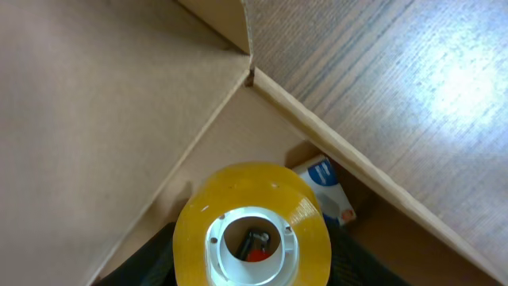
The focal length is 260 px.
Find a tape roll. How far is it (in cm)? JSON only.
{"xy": [251, 187], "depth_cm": 7.7}
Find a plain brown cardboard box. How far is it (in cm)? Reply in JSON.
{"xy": [124, 75], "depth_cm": 7.9}
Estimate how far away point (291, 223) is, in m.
0.076
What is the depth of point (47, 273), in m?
0.089
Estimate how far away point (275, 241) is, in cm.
19.4
